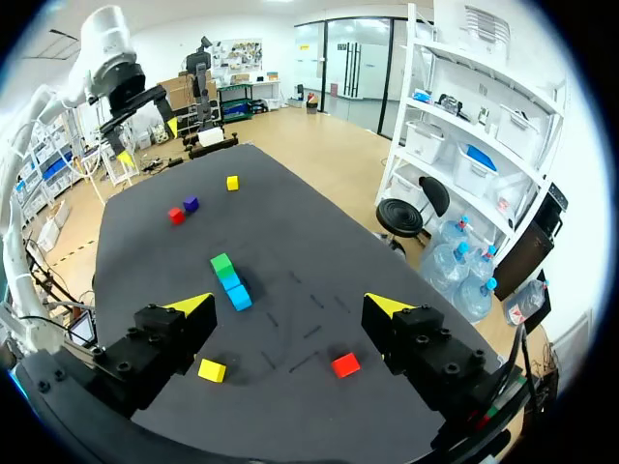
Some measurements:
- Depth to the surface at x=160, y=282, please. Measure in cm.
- I'd estimate 35.2 cm.
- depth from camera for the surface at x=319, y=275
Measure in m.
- Close to 0.388 m.
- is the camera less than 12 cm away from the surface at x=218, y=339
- nope
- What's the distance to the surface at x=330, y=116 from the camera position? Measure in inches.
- Maybe 143.8 in.
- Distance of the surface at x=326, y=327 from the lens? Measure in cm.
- 31.2 cm, roughly.
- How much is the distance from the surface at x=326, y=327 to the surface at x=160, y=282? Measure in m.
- I get 0.346 m.
